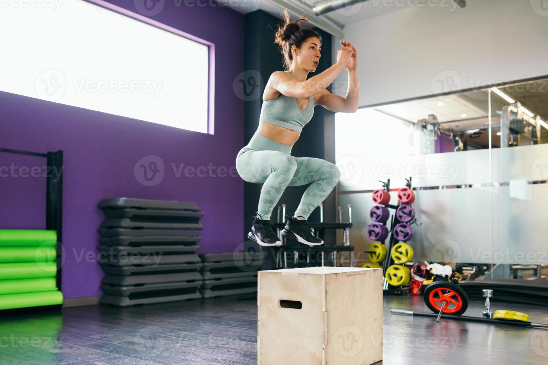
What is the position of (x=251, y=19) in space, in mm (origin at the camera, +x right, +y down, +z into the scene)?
(-290, -2137, 6523)

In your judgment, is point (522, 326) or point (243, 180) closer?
point (522, 326)

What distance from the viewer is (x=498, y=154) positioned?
5953 mm

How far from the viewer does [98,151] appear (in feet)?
16.0

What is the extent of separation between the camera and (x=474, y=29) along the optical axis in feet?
20.1

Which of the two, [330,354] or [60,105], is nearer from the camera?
[330,354]

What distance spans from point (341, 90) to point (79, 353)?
542 cm

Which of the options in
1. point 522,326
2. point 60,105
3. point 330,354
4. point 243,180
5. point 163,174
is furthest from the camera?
point 243,180

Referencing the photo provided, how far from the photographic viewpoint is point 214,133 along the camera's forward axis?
20.0ft

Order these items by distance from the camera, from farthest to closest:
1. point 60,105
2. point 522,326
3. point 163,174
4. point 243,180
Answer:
point 243,180 → point 163,174 → point 60,105 → point 522,326

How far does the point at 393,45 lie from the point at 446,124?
133 centimetres

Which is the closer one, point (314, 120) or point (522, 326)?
point (522, 326)

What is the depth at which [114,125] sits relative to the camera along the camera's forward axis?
501cm

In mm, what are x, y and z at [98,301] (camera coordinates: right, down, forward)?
(-1683, 1140, 4777)

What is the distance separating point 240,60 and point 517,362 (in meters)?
5.04

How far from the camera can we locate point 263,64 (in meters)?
6.36

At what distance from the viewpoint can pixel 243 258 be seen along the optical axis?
580cm

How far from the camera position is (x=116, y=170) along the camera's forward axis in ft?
16.5

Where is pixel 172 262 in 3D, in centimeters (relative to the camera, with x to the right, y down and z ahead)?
(-101, 80, 498)

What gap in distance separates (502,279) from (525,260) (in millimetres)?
730

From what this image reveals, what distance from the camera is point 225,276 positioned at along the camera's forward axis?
5.49 metres

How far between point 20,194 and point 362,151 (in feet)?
14.5

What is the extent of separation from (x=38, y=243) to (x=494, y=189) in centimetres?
494
